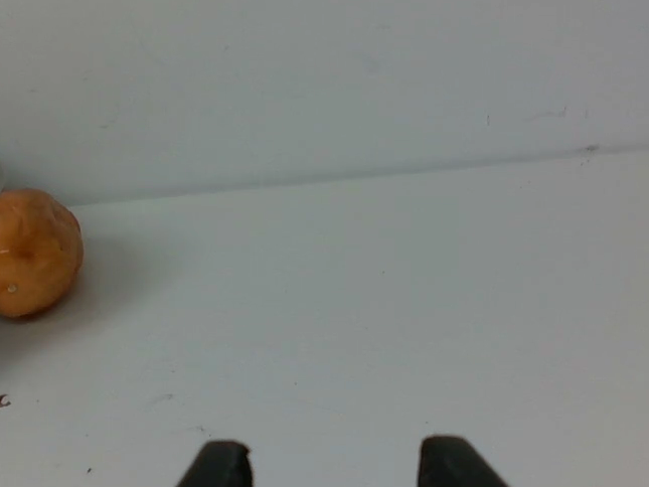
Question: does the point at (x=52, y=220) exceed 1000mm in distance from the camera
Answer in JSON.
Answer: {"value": false}

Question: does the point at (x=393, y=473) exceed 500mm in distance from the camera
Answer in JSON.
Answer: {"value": false}

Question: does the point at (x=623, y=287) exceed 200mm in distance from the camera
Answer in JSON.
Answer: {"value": true}

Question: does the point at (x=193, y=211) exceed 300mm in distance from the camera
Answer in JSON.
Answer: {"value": true}

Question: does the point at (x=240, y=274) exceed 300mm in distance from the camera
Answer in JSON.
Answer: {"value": true}

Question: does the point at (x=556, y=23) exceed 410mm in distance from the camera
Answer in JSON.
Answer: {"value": true}

